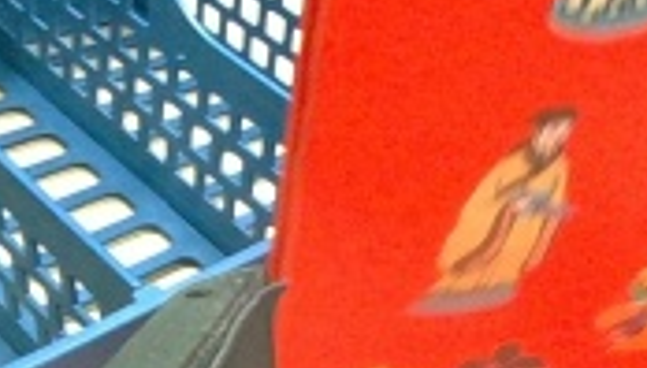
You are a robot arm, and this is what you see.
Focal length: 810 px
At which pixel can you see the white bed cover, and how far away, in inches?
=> can't see any white bed cover
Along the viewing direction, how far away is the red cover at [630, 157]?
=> 4.2 inches
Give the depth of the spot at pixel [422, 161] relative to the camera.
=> 4.0 inches
